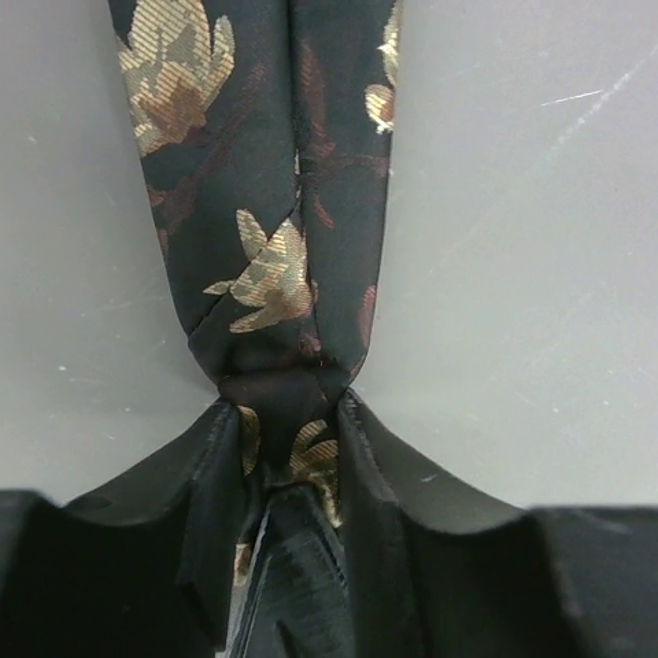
Query: State the distance between the gripper fingertips and the fabric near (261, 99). In meters, please.
Result: The distance from the fingertips to the fabric is 0.08 m.
